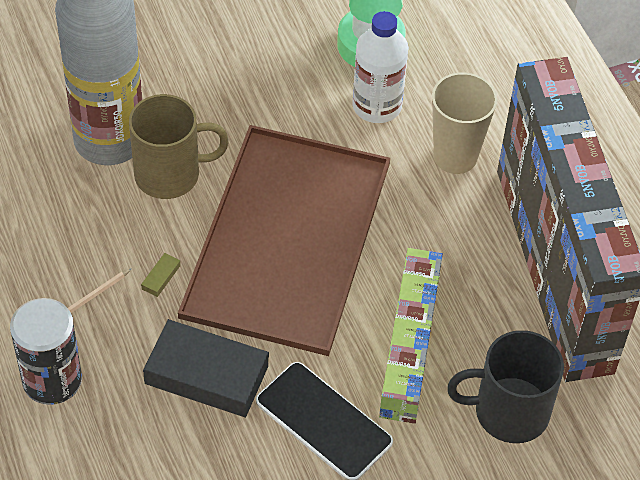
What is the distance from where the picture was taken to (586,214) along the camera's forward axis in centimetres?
181.3

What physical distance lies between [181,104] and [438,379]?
0.442 metres

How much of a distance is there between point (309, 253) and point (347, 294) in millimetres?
75

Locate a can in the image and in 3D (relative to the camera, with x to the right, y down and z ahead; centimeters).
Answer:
(46,351), at (-28.6, 11.7, 179.8)

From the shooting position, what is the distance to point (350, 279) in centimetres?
198.6

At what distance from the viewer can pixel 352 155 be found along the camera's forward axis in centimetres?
209.9

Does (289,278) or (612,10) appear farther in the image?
(612,10)

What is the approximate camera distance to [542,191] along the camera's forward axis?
1906 millimetres

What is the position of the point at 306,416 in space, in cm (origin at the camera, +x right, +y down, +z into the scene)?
(-1.5, 19.4, 188.6)

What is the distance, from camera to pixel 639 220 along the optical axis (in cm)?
206.1

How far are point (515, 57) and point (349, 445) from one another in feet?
1.995

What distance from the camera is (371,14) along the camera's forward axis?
2103mm

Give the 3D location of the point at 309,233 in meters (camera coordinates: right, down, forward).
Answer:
(-0.012, -0.008, 2.032)

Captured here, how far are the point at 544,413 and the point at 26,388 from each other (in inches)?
22.19

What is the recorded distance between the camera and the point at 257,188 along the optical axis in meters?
2.068

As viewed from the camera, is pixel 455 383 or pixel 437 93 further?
pixel 437 93

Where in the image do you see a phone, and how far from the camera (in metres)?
(324,421), 1.883 metres

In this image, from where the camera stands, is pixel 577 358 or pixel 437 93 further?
pixel 437 93

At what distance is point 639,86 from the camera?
129.90 inches
